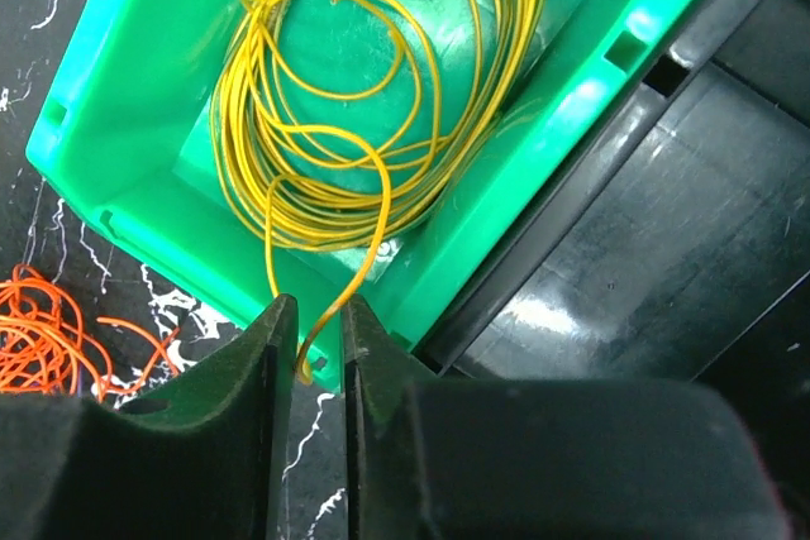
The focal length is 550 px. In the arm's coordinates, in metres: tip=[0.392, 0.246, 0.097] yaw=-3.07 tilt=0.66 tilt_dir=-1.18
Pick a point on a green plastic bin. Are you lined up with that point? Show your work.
Green plastic bin: at (120, 153)
Where the gripper would land if lowered vertically: (358, 250)
Gap right in the picture ≈ -0.075 m
Gap up in the picture ≈ 0.037 m
Picture right, in the arm's axes = (cos(yaw), sin(yaw)) = (cos(-3.07), sin(-3.07)) = (-0.997, -0.072)
Picture up, in the arm's axes = (-sin(yaw), cos(yaw)) = (0.072, -0.997)
Move = gap right * picture right + gap up * picture up = -0.075 * (-0.997, -0.072) + 0.037 * (0.072, -0.997) = (0.077, -0.031) m
Target = tip + move = (0.392, 0.246) + (0.077, -0.031) = (0.469, 0.215) m
Distance to move = sqrt(0.077^2 + (-0.031)^2) = 0.083 m
Lined up (within 0.02 m)? 0.083 >= 0.02, so no
